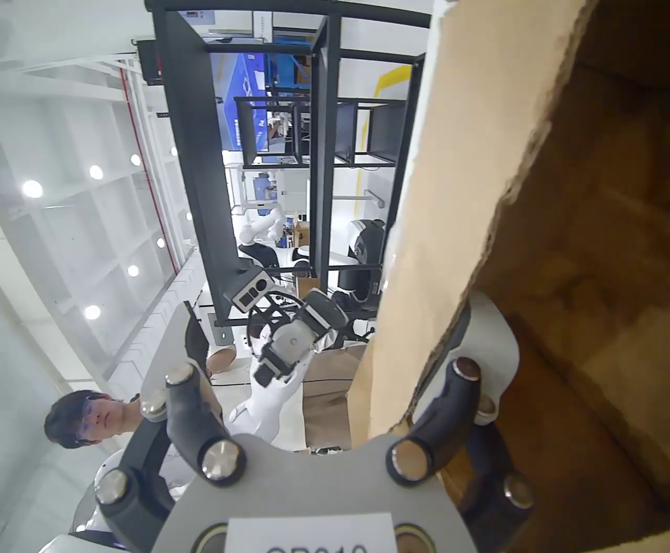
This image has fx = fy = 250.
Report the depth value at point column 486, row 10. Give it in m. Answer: 0.086
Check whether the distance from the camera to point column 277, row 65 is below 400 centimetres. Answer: yes
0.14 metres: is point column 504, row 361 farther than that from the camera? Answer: no
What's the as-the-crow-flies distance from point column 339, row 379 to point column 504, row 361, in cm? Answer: 75.7
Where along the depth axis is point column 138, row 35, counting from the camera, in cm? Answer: 217.9
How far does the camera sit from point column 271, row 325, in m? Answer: 0.377
